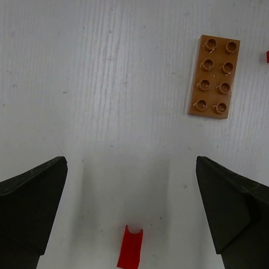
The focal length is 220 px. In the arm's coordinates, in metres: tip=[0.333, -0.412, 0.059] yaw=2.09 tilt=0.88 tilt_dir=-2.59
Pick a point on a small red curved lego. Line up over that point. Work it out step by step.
Small red curved lego: pixel (130, 254)
Going straight down, the gripper lands at: (133, 156)
Offset right in the image ≈ -0.001 m
Offset up in the image ≈ -0.075 m
Image right, in the arm's axes = (cos(yaw), sin(yaw)) = (cos(2.09), sin(2.09)) = (-0.496, 0.868)
Image up, in the arm's axes = (-sin(yaw), cos(yaw)) = (-0.868, -0.496)
Move = offset right × image right + offset up × image up = -0.001 × (-0.496, 0.868) + (-0.075) × (-0.868, -0.496) = (0.066, 0.036) m
Goal = tip + move = (0.333, -0.412) + (0.066, 0.036) = (0.399, -0.376) m
Distance to move = √(0.066² + 0.036²) = 0.075 m
Already lined up (within 0.02 m)? 0.075 ≥ 0.02, so no
